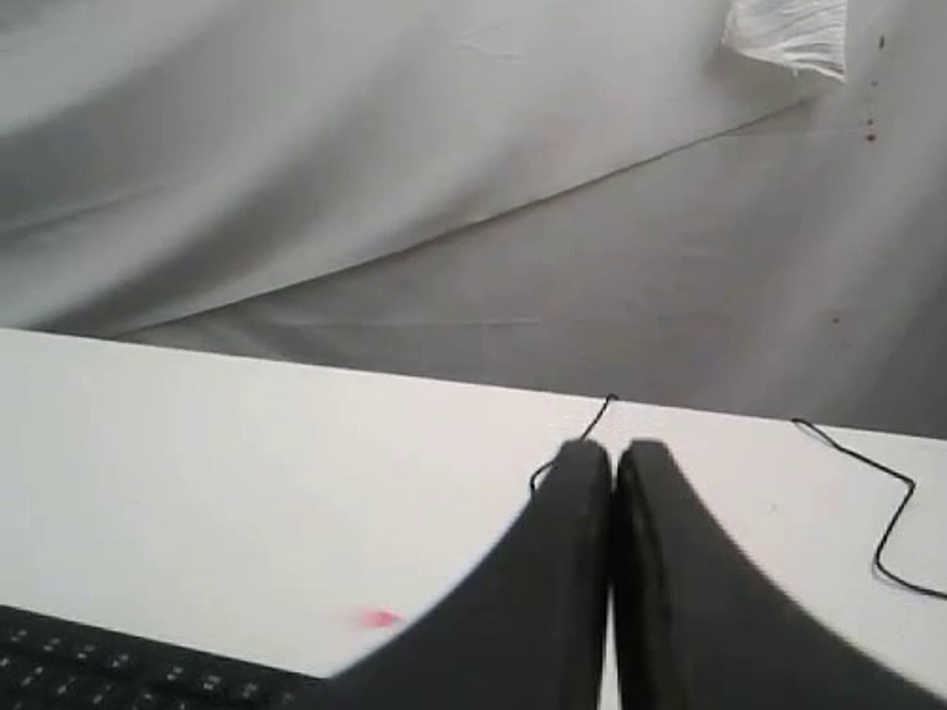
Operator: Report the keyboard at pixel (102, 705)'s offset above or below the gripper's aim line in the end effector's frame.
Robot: down by 0.231m
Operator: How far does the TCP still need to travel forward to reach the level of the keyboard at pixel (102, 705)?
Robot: about 0.216m
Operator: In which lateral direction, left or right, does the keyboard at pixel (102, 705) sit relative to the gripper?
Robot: left
